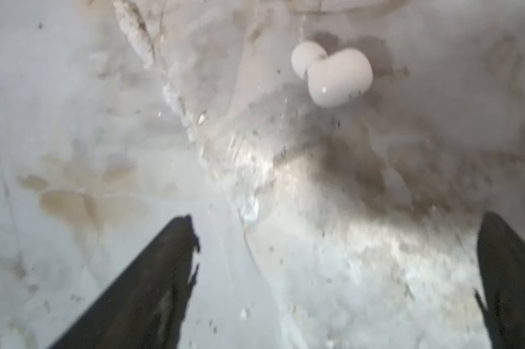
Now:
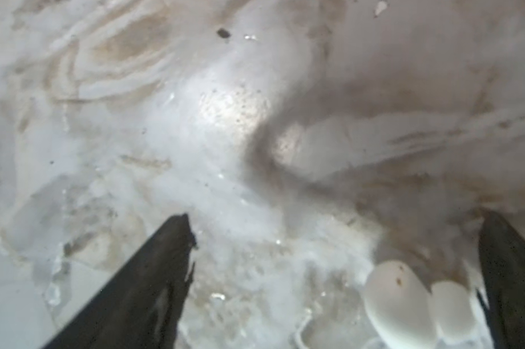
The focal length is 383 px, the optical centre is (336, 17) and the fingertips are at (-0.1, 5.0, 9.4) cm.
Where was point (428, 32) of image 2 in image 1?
out of view
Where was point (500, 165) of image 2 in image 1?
out of view
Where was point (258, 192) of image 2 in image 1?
[496, 101]
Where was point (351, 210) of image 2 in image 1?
out of view
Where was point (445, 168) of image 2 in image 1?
out of view
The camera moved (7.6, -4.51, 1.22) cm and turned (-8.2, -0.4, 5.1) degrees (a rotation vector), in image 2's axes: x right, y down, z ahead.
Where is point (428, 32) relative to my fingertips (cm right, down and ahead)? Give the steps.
Match in image 1: out of view, so can't triangulate
Depth by eye ≈ 9.4 cm
Right of the camera = (x − centre x) × depth ÷ focal length = (428 − 336) × 9.4 ÷ 383 = 2.3 cm
Down from the camera = (y − centre y) × depth ÷ focal length = (32 − 17) × 9.4 ÷ 383 = 0.4 cm
From the fingertips = (right, down, depth) − fingertips = (2.3, 0.4, 9.4) − (-0.1, 5.0, 9.4) = (2.4, -4.6, 0.0) cm
Between the fingers? no
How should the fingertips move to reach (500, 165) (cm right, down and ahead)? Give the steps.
Match in image 1: out of view, so can't triangulate
Depth by eye ≈ 9.5 cm
Right of the camera ≈ 4.1 cm
Down from the camera ≈ 3.5 cm
From the fingertips = (right, down, depth) − fingertips = (4.1, 3.5, 9.5) − (-0.1, 5.0, 9.4) = (4.2, -1.5, 0.1) cm
Between the fingers? maybe
